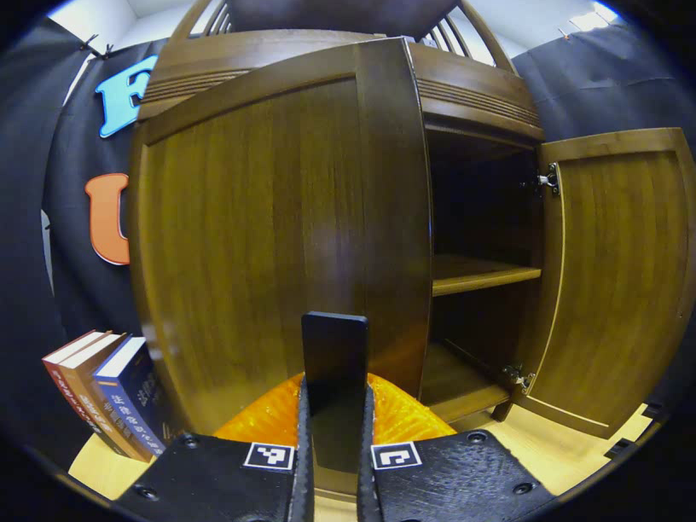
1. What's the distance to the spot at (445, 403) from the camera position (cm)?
42.2cm
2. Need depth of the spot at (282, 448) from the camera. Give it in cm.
6.5cm
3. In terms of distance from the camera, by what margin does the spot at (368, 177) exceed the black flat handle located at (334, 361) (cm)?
2.2cm
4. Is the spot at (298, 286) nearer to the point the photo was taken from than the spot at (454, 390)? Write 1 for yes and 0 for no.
1
